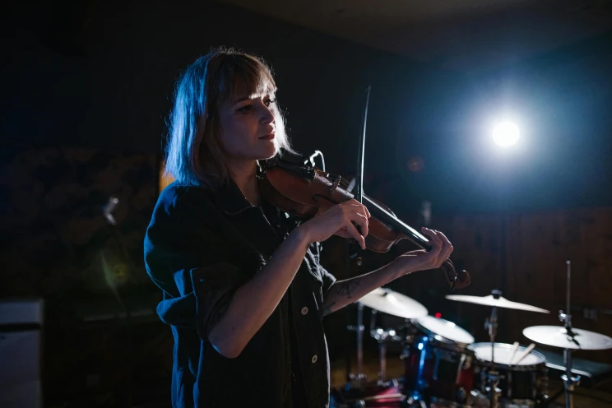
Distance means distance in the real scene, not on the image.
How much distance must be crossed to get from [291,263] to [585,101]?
5.12m

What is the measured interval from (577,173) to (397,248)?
217cm

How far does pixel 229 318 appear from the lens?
902 millimetres

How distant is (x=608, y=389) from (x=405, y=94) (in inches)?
153

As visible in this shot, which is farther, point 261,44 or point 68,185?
point 261,44

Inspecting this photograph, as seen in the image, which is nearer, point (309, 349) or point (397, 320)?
point (309, 349)

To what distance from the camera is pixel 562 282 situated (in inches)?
171

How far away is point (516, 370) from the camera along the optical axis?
3048 millimetres

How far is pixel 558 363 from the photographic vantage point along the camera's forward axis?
128 inches

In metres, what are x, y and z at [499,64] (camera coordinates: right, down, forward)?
(2.51, -1.81, 5.53)

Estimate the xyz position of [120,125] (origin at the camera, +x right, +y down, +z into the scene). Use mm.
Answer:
(-1674, -709, 3856)

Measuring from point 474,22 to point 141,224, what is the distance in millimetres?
3988

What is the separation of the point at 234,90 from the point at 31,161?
10.4ft

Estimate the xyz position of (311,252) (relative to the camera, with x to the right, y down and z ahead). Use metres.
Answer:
(0.02, 0.15, 1.35)

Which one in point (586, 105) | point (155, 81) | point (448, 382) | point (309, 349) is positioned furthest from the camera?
point (586, 105)

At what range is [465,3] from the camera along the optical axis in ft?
13.7

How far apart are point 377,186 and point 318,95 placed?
4.46ft

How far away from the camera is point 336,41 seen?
503 cm

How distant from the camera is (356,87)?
5177 millimetres

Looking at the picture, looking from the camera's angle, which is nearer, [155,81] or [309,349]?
[309,349]

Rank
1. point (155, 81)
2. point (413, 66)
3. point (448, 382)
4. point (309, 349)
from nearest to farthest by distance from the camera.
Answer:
point (309, 349) → point (448, 382) → point (155, 81) → point (413, 66)

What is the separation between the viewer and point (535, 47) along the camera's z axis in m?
5.04

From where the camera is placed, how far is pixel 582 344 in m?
2.71
